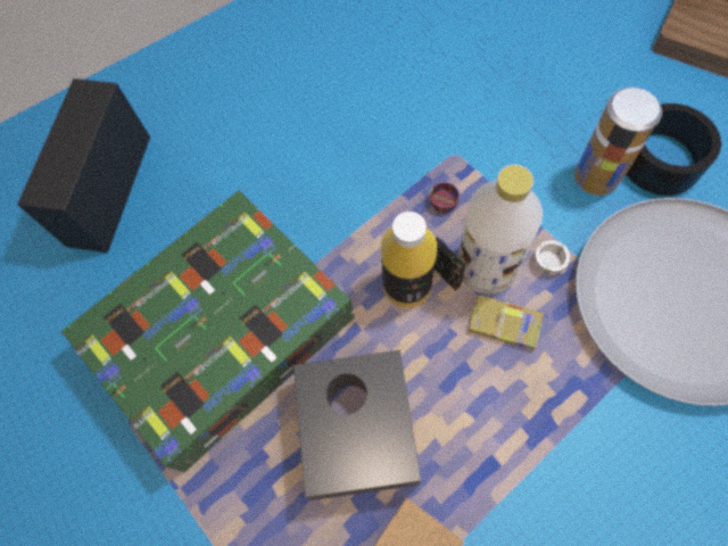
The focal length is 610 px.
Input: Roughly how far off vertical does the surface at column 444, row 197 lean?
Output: 89 degrees
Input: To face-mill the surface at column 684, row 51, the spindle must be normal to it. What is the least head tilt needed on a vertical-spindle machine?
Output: 90 degrees
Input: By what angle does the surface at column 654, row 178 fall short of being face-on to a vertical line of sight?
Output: 90 degrees
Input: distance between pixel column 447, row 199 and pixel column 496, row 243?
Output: 17 cm
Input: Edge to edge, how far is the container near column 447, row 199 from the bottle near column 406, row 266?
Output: 7 cm
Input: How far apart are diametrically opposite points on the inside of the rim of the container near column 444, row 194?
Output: 3 cm
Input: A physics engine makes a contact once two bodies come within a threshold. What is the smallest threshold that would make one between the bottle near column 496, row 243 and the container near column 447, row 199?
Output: 4 cm
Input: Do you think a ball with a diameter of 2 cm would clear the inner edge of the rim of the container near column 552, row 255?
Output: yes
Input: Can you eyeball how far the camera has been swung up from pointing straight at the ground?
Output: 23 degrees
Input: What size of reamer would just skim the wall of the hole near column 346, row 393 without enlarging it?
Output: 4 cm
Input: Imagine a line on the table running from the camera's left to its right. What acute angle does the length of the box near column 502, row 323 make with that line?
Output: 18 degrees
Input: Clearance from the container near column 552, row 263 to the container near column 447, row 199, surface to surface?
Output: 10 cm
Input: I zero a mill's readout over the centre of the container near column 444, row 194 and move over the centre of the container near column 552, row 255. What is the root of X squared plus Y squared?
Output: 14 cm
